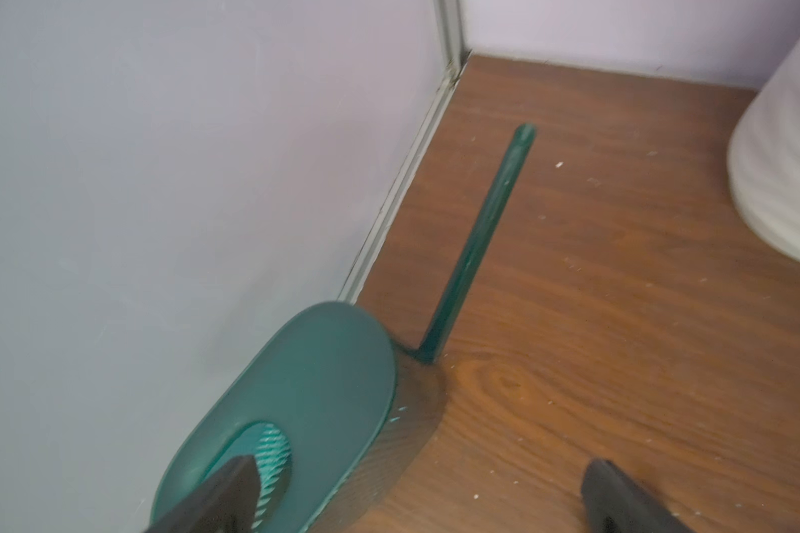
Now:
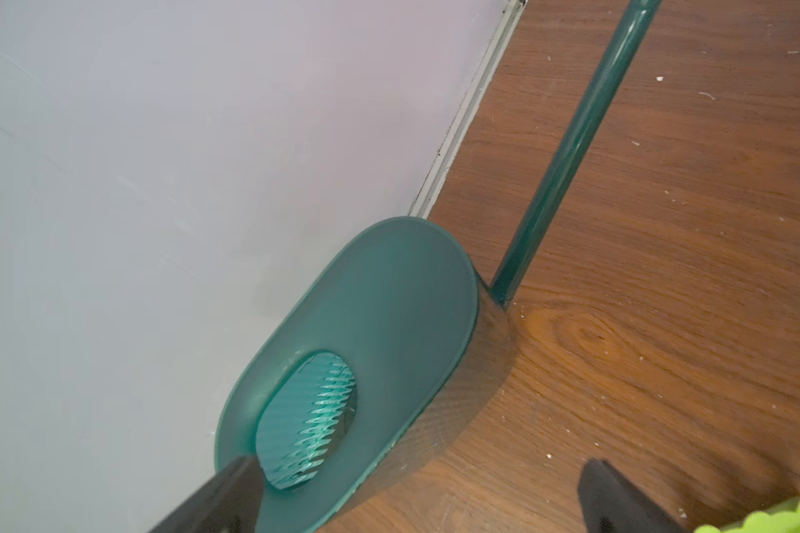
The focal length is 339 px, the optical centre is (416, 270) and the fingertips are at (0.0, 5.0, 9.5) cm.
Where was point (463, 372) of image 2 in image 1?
[394, 429]
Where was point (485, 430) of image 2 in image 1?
[420, 476]
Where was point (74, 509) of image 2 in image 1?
out of view
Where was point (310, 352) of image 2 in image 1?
[249, 423]
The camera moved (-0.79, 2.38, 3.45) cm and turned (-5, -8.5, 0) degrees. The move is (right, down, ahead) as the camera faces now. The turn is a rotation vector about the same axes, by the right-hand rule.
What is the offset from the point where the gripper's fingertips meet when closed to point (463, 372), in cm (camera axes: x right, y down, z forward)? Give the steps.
In image 1: (394, 429)
Lens distortion: small, but non-square pixels can throw off triangulation
Depth by eye ≈ 14.6 cm
Right of the camera ≈ 2.0 cm
Down from the camera ≈ 4.1 cm
From the fingertips = (right, down, depth) - fingertips = (2.0, 4.1, 14.6) - (0.0, 5.0, 9.5) = (2.0, -0.9, 5.1) cm
Between the fingers? no
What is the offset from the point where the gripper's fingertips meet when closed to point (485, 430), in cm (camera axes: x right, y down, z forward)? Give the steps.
In image 1: (420, 476)
Lens distortion: small
With the camera's turn undone = (420, 476) rotated by (5, 8.5, 0) degrees = (469, 440)
Parallax in x = 469 - 485 = -16 px
Pixels from centre = 469 - 416 = 53 px
Depth = (focal length * move right - pixels from centre * move ahead) / parallax = (339 * (-0.79) - 53 * 3.45) / (-16) = (-267.81 - 182.85) / (-16) = -450.66 / (-16) = 28.2 cm
Right of the camera ≈ 5.8 cm
Down from the camera ≈ 12.4 cm
From the fingertips = (right, down, depth) - fingertips = (5.8, 12.4, 28.2) - (0.0, 5.0, 9.5) = (5.8, 7.4, 18.7) cm
Between the fingers? no
